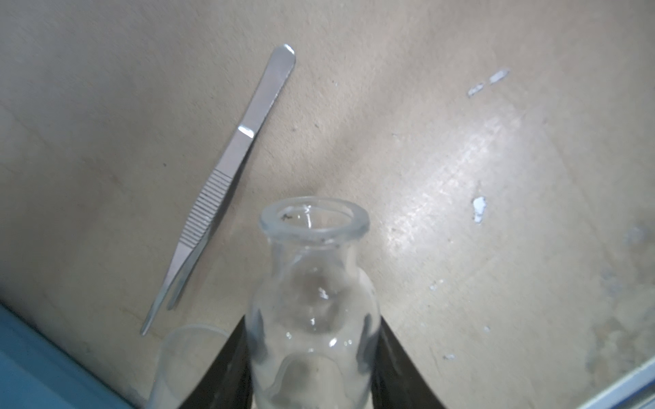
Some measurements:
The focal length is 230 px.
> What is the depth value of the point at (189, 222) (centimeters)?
Maybe 10.2 cm.
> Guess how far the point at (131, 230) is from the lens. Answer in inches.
About 4.9 in.
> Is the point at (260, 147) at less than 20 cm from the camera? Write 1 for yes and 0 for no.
1
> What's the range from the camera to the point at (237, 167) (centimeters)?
Looks like 10.2 cm.
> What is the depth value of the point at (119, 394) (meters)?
Close to 0.147 m.
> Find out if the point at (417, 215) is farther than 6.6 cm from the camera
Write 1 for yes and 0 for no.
1
